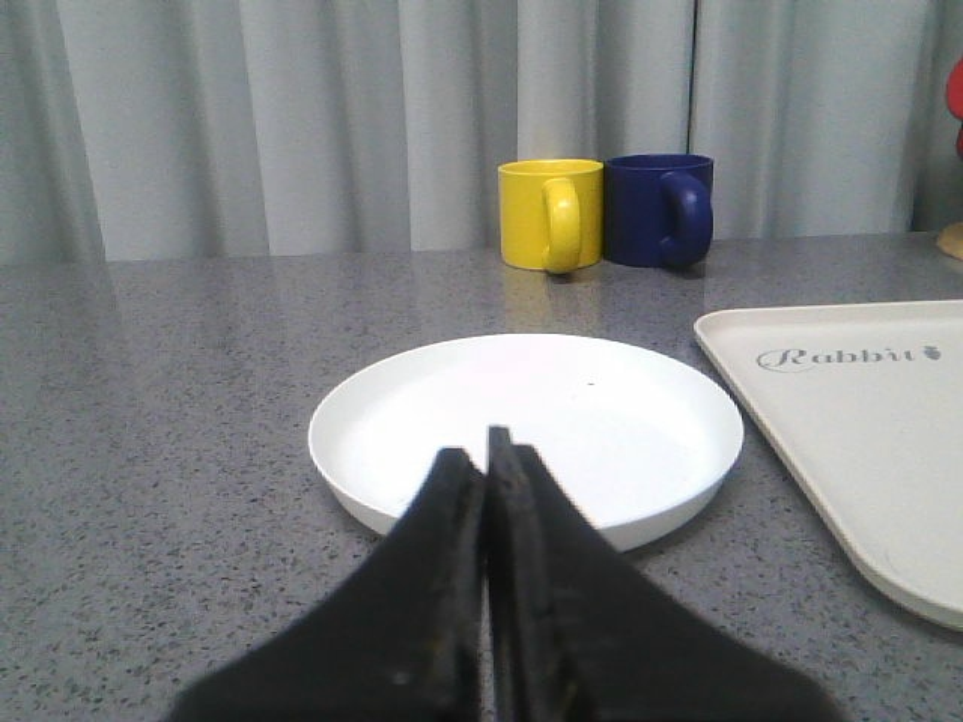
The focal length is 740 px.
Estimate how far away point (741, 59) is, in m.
0.635
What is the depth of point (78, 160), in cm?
67.4
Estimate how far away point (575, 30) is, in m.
0.634
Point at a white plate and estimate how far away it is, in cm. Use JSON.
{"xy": [637, 435], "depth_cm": 33.9}
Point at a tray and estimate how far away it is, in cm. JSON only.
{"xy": [850, 387], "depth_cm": 37.0}
